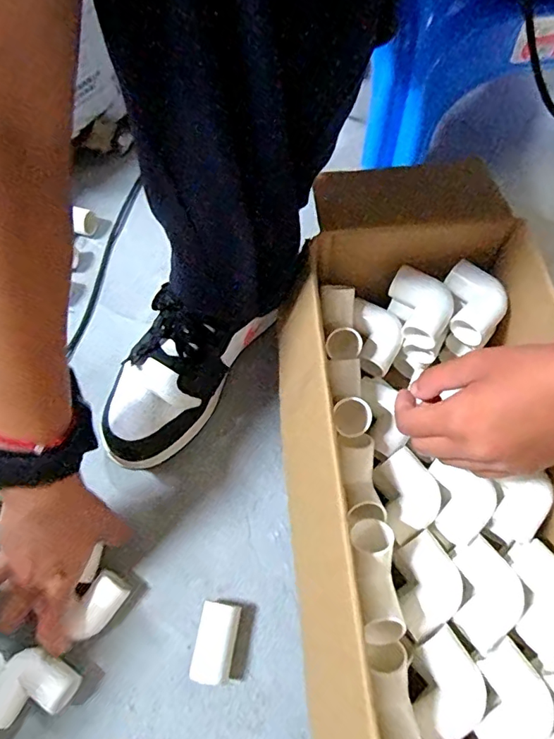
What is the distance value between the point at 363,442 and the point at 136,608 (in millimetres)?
236

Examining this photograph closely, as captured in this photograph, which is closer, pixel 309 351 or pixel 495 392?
pixel 495 392

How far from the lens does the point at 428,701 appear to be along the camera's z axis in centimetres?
31.4

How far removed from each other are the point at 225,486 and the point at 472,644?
0.226m

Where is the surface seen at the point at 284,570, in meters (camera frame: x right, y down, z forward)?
(0.006, 0.168, 0.403)

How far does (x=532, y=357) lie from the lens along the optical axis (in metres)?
0.268

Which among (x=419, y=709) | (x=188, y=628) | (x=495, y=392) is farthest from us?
(x=188, y=628)

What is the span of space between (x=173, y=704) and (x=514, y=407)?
0.334 metres

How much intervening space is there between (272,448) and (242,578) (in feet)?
0.371

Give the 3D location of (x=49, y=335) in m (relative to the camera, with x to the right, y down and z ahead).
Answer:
(-0.136, -0.020, 0.288)

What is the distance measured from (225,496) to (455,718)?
0.231m

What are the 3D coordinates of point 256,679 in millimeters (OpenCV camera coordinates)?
(-16, 239, 373)

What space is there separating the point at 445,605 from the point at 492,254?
27.3cm

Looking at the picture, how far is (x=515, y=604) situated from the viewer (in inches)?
13.14

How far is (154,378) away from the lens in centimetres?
42.0

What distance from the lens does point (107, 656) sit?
388 millimetres

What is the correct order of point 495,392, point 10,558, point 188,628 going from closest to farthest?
point 495,392 → point 10,558 → point 188,628

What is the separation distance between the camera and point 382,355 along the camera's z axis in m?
0.409

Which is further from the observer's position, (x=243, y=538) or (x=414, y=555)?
(x=243, y=538)

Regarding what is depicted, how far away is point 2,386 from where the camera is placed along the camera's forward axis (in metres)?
0.278

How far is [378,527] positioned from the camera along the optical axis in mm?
320

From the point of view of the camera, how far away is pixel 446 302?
38.6cm

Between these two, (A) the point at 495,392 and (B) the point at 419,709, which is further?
(B) the point at 419,709
